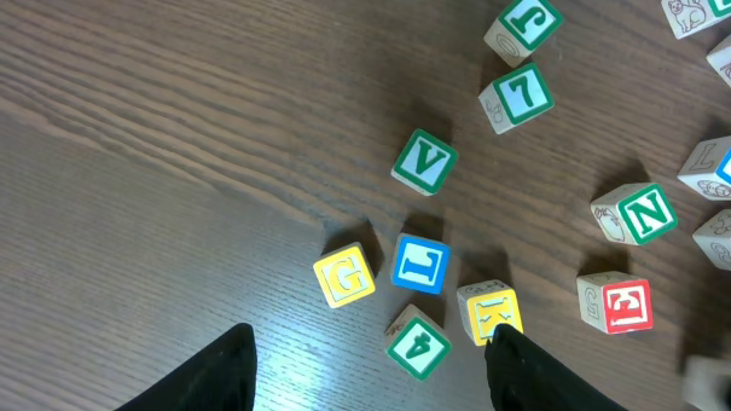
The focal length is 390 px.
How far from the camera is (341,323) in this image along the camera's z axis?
26.7cm

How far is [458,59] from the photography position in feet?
0.87

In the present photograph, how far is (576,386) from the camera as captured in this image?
0.06 metres

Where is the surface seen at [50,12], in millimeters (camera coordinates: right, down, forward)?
(-217, -133, 271)

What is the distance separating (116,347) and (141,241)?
0.08 m

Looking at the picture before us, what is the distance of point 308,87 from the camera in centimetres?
26.8

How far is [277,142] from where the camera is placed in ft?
0.88

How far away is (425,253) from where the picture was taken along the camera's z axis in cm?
23.6

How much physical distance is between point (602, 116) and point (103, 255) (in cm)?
35.5

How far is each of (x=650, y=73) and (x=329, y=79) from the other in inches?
8.65

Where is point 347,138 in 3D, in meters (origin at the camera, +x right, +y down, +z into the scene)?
(-0.012, -0.045, 0.267)

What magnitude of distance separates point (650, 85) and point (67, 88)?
1.316 ft

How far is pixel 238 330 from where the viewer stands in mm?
89

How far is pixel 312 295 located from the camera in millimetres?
267

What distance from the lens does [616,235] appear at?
0.819ft

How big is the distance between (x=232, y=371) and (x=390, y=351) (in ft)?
0.56

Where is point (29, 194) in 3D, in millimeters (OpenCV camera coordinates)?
(-232, -8, 270)

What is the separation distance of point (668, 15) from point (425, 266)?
23.9cm
